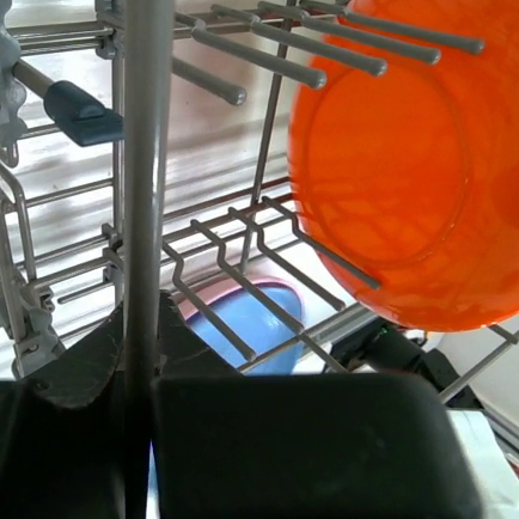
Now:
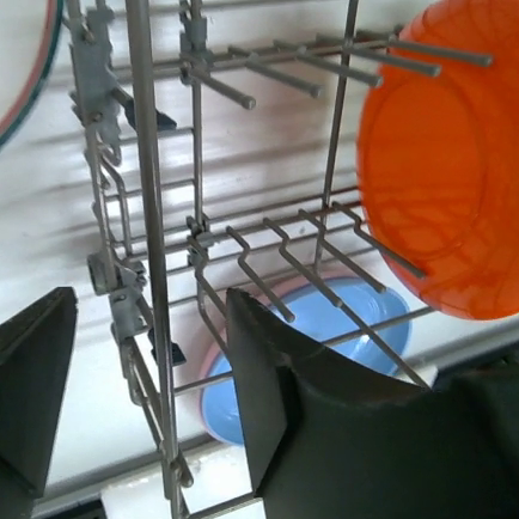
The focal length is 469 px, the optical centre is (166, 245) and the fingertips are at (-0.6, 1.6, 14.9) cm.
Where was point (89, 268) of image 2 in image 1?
out of view
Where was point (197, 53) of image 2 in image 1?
[120, 14]
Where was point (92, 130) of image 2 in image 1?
out of view
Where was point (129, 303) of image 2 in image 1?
[43, 352]
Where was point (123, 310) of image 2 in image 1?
[35, 361]
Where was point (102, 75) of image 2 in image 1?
out of view
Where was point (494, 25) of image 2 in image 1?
[458, 2]
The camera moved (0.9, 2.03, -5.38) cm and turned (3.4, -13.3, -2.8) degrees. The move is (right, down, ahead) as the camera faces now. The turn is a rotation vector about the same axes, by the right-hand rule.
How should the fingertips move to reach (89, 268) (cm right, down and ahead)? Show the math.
In image 1: out of view, so can't triangulate
Depth ≈ 29.3 cm
Right of the camera = (x - centre x) × depth / focal length = (89 - 166) × 29.3 / 469 = -4.8 cm
Down from the camera = (y - centre y) × depth / focal length = (268 - 245) × 29.3 / 469 = 1.4 cm
From the fingertips = (right, down, depth) - fingertips = (-4.8, 1.4, 29.3) - (-0.6, 1.6, 14.9) = (-4.2, -0.2, 14.4) cm
Between the fingers? no
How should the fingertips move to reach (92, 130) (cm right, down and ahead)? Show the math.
In image 1: out of view, so can't triangulate
Depth ≈ 18.3 cm
Right of the camera = (x - centre x) × depth / focal length = (92 - 166) × 18.3 / 469 = -2.9 cm
Down from the camera = (y - centre y) × depth / focal length = (130 - 245) × 18.3 / 469 = -4.5 cm
From the fingertips = (right, down, depth) - fingertips = (-2.9, -4.5, 18.3) - (-0.6, 1.6, 14.9) = (-2.3, -6.1, 3.4) cm
Between the fingers? no
